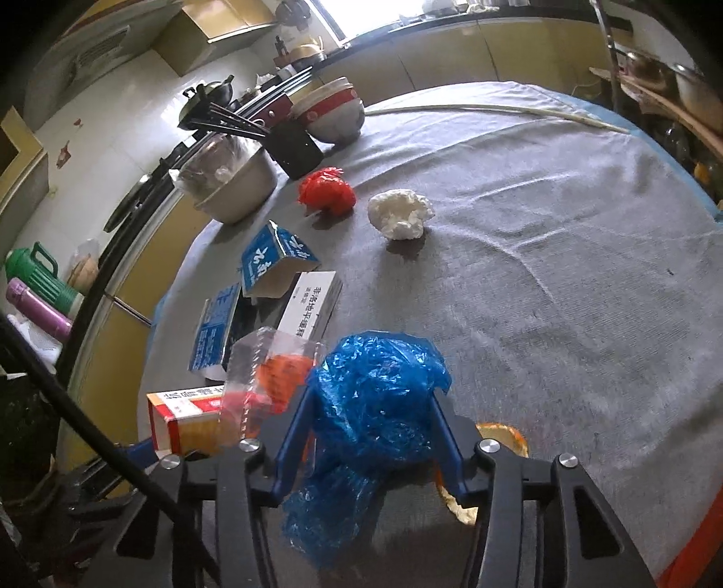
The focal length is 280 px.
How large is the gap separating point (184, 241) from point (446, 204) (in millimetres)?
664

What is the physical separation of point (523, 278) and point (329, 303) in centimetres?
14.7

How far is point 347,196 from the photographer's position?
0.274m

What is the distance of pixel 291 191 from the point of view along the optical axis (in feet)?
1.336

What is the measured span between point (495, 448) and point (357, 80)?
156.7 centimetres

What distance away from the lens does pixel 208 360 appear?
220 mm

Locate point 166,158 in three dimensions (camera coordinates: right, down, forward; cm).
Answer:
(-69.7, -55.9, 66.5)

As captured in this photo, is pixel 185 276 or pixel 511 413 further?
pixel 185 276

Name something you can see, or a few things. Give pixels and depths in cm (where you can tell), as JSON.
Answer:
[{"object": "crumpled blue plastic bag", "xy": [375, 407], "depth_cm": 10.6}, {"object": "orange peel", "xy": [502, 439]}, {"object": "red basket", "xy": [696, 547]}]

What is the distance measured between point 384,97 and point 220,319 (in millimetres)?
1420

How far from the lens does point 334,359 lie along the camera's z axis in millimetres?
121

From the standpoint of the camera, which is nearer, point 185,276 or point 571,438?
point 571,438

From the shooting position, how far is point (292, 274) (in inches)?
10.15

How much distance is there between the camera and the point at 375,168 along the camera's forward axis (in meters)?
0.319

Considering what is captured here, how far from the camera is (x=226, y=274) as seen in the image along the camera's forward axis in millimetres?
363

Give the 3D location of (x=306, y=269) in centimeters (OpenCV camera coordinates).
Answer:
(-5.7, -4.7, 26.0)

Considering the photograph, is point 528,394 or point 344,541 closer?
point 344,541

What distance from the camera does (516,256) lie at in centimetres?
17.2
